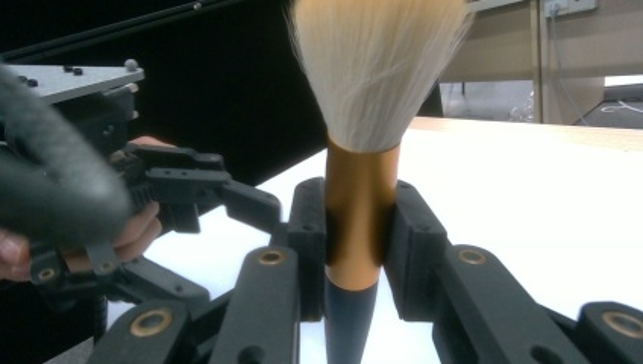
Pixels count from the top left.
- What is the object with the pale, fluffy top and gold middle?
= A makeup brush
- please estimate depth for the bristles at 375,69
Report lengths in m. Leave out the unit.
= 0.063
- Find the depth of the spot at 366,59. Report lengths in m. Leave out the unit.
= 0.063
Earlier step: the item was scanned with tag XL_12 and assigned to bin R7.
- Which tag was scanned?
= The scanned tag was XL_12.
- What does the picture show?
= A black gripper holds a makeup brush upright over a white surface, with a hand and another gripper-like device at the left.
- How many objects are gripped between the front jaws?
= One object is gripped between the front jaws.
